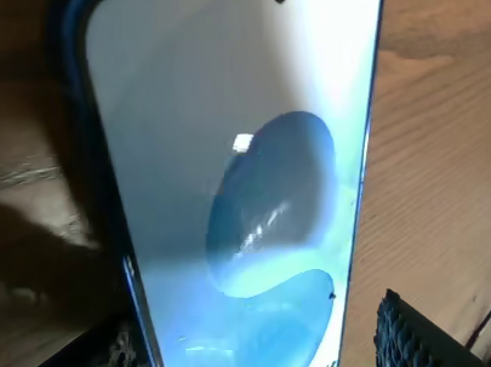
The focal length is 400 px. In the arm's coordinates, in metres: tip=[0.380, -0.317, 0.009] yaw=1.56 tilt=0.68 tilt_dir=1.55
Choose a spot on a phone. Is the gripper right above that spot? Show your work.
Phone: pixel (218, 57)
Spot straight below the gripper: (246, 304)
Offset right in the picture ≈ -0.006 m
Offset up in the picture ≈ 0.061 m
Picture right, in the arm's axes = (cos(yaw), sin(yaw)) = (cos(1.56), sin(1.56)) = (0.011, 1.000)
Picture up, in the arm's axes = (-sin(yaw), cos(yaw)) = (-1.000, 0.011)
Move = offset right × picture right + offset up × picture up = -0.006 × (0.011, 1.000) + 0.061 × (-1.000, 0.011) = (-0.061, -0.005) m
New position = tip + move = (0.380, -0.317) + (-0.061, -0.005) = (0.319, -0.322) m
Length of the move = √((-0.061)² + (-0.005)²) = 0.061 m
Lined up (within 0.02 m)? 0.061 ≥ 0.02, so no
